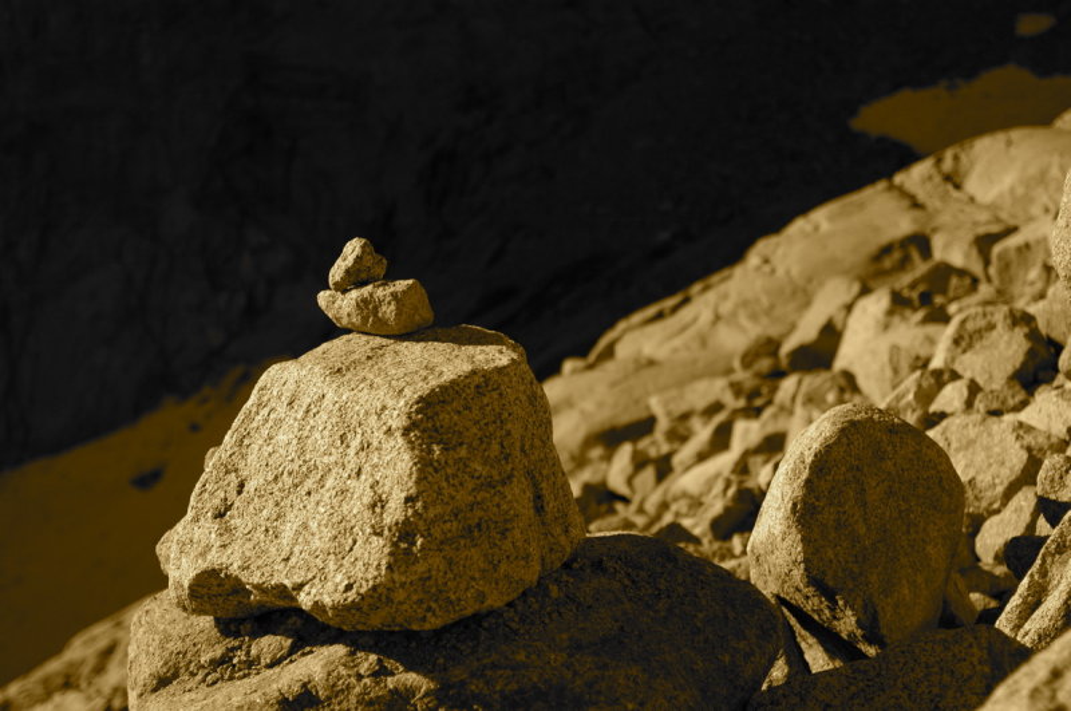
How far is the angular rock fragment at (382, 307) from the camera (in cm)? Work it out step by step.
Opposite edges: (324, 314), (428, 298)
Actual span ≈ 28.2 cm
Span in pixels = √((428 − 324)² + (314 − 298)²) = 105 px
Focal length ≈ 1060 px
Distance = focal length × actual span ÷ span in pixels = 1060 × 28.2 ÷ 105 = 284.7 cm
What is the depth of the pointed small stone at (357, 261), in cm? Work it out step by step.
Opposite edges: (329, 270), (387, 270)
Actual span ≈ 15.8 cm
Span in pixels = 387 − 329 = 58 px
Distance = focal length × actual span ÷ span in pixels = 1060 × 15.8 ÷ 58 = 288.8 cm
